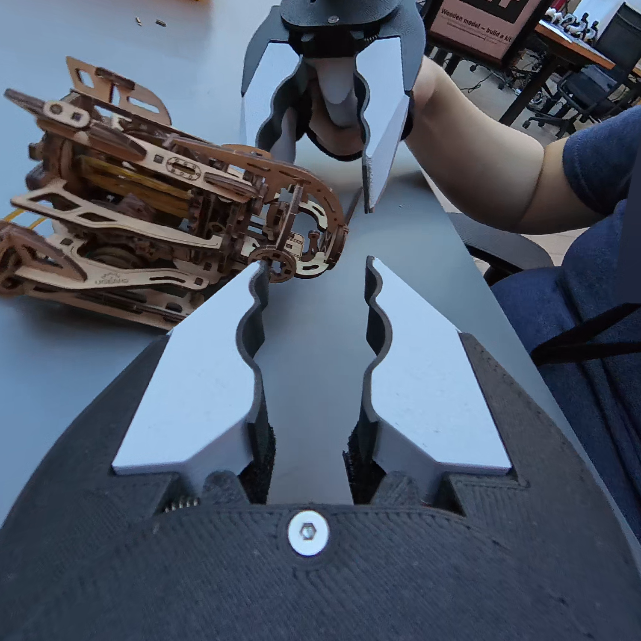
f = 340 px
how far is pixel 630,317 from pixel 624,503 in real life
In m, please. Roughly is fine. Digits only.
0.12

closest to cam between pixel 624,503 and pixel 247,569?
pixel 247,569

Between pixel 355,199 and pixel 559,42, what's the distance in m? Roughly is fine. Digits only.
2.50

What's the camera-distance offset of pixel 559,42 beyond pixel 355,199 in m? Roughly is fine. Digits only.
1.53

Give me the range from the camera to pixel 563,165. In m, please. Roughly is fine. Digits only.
0.34

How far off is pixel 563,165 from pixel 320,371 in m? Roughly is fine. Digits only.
0.34

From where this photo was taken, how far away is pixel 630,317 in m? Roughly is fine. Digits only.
0.24

